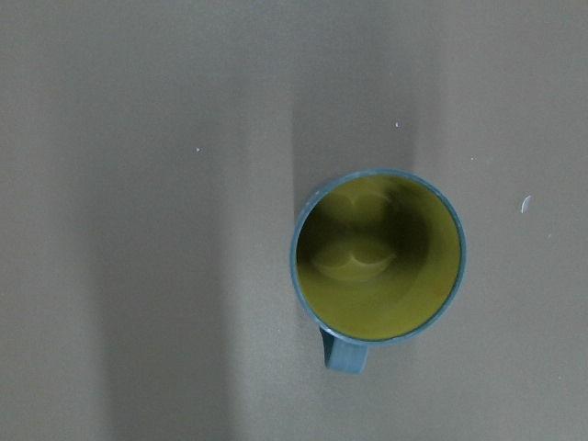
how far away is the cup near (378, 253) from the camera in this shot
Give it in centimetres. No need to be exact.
29
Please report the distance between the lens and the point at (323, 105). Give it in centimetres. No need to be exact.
28
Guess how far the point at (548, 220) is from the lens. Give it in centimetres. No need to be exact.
29
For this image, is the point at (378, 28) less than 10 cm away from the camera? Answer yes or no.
No.
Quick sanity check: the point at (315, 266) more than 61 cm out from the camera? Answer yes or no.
No.
